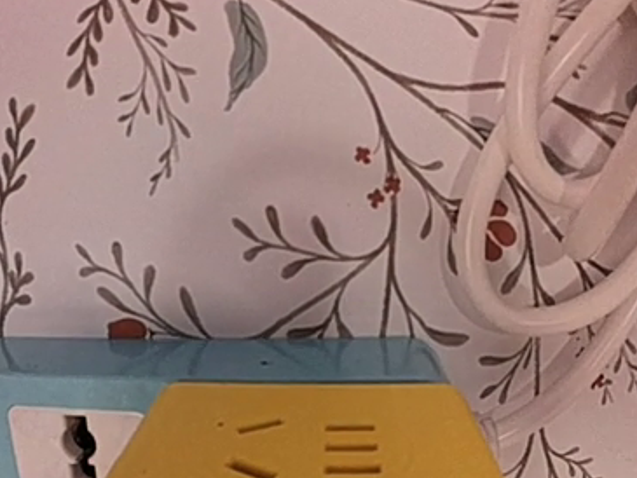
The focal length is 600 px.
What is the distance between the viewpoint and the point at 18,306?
14.3cm

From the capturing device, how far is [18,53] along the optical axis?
0.455 feet

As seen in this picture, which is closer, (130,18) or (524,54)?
(524,54)

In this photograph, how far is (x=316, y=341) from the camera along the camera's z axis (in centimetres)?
14.0

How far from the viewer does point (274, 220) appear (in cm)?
14.1

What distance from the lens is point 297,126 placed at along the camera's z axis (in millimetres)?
139

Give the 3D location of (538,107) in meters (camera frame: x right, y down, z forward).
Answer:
(0.045, -0.027, 0.114)

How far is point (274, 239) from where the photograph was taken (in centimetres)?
14.1

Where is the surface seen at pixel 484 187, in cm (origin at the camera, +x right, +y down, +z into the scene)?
(3.5, -1.1, 12.3)

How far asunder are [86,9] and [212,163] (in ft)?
0.175

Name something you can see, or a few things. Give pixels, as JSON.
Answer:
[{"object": "coiled white cable", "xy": [604, 135]}]

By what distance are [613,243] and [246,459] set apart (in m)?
0.109

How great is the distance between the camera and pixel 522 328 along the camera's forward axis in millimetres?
127

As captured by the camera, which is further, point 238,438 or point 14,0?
point 14,0

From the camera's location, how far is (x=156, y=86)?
139mm

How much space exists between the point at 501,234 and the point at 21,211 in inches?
4.77

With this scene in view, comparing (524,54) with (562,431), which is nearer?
(524,54)
